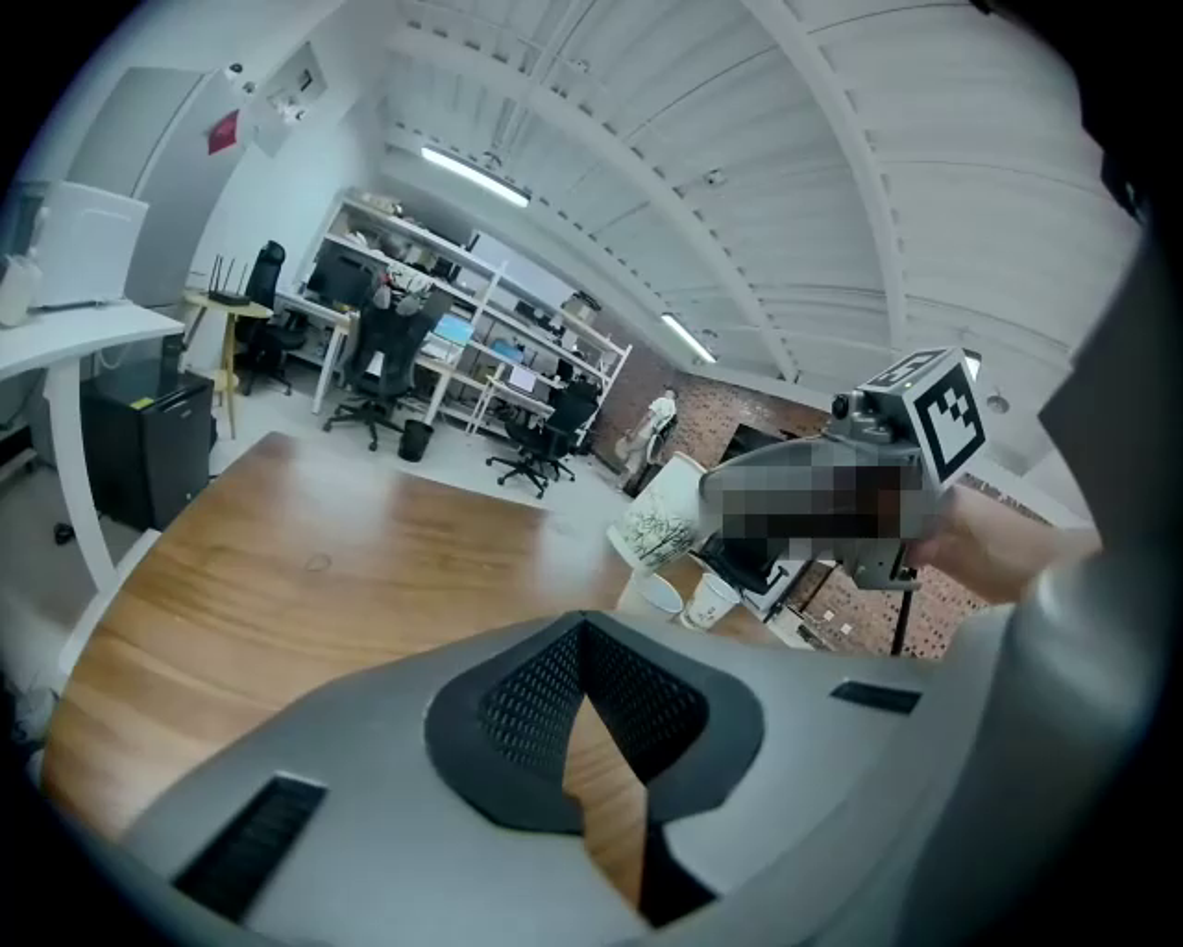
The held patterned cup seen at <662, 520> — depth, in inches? 7.6
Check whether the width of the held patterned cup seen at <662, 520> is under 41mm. no
